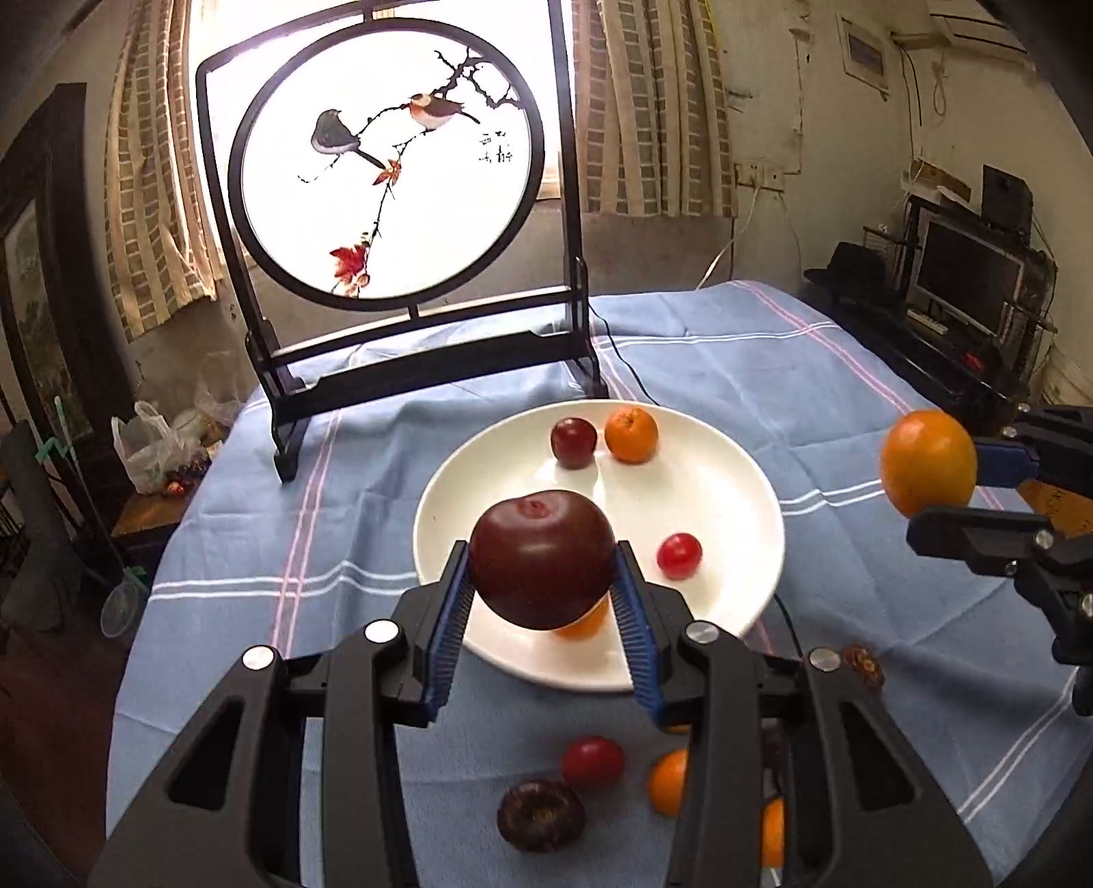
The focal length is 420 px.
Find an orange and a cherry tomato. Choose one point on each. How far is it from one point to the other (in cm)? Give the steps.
Orange: at (632, 436), depth ≈ 33.2 cm
Cherry tomato: at (681, 553), depth ≈ 24.8 cm
Gap across the image ≈ 7.7 cm
Depth gap = 33.2 − 24.8 = 8.4 cm
Total distance = √(gap across the image² + depth gap²) = √(7.7² + 8.4²) = 11.4 cm
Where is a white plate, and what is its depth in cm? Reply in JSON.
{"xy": [700, 485], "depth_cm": 32.1}
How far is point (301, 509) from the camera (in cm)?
33.9
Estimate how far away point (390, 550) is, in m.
0.303
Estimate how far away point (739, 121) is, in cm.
82.5
